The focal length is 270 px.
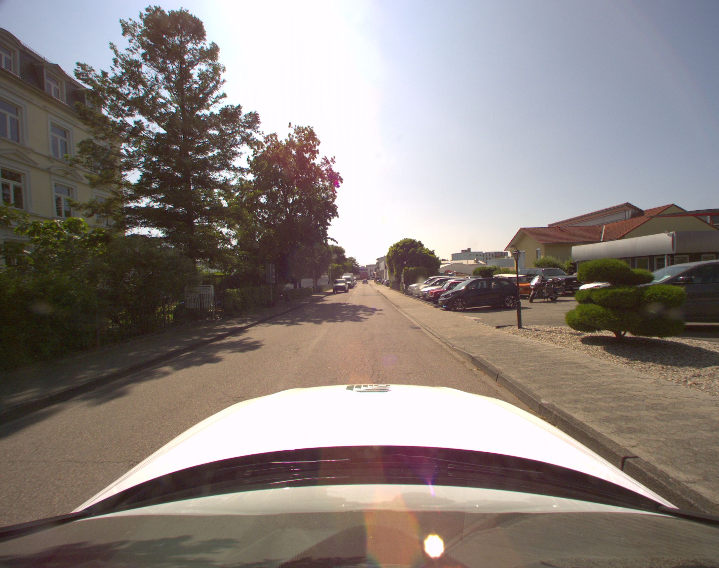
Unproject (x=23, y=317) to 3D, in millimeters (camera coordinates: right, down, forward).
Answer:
(-6674, 669, 5271)

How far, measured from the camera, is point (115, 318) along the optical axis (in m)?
8.43

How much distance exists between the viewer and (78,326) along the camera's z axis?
638 cm

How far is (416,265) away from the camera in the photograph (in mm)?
29833

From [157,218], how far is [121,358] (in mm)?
9145

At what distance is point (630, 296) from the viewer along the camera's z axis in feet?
15.2

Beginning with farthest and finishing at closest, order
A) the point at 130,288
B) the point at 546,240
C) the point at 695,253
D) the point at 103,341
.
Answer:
the point at 546,240, the point at 695,253, the point at 130,288, the point at 103,341

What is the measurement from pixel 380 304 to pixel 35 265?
15.2 meters

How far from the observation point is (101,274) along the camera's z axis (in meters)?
7.25

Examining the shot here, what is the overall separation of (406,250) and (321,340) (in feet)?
82.7

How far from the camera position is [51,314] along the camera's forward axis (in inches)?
222

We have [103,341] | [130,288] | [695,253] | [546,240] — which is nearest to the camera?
[103,341]

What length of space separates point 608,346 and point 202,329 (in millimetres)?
11468

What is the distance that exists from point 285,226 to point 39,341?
1499cm

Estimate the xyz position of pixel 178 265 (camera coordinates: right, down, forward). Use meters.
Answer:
(-6.42, -0.59, 9.30)

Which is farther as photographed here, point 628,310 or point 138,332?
point 138,332

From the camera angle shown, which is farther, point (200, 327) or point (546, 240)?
point (546, 240)

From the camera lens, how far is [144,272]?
8.56 metres

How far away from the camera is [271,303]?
59.4 feet

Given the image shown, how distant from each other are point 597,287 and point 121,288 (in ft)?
39.5

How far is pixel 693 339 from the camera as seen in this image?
5.37 meters

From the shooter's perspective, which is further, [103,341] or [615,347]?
[103,341]

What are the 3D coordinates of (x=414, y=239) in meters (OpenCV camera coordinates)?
(5.89, -4.93, 31.53)
